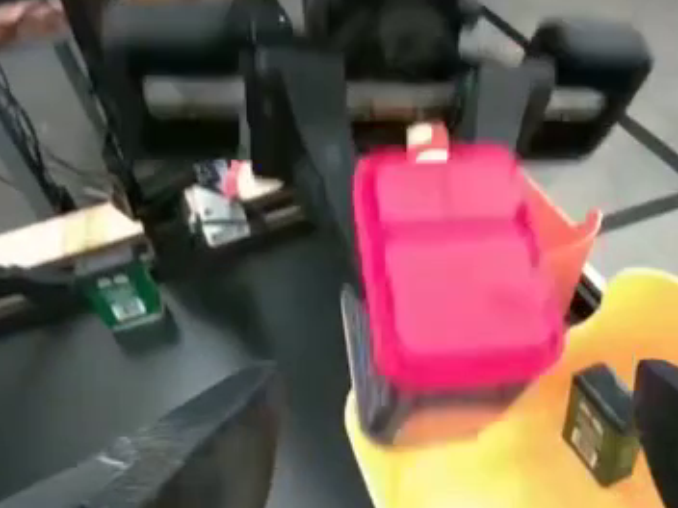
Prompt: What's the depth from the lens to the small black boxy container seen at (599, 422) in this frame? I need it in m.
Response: about 0.428 metres

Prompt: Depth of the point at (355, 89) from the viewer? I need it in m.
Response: about 0.226 metres

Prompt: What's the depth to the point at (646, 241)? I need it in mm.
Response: about 1816 millimetres

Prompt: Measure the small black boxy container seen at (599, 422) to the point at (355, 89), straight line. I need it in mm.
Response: about 326 millimetres

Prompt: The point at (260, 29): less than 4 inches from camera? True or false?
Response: false

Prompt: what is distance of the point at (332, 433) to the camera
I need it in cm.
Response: about 54.6 centimetres

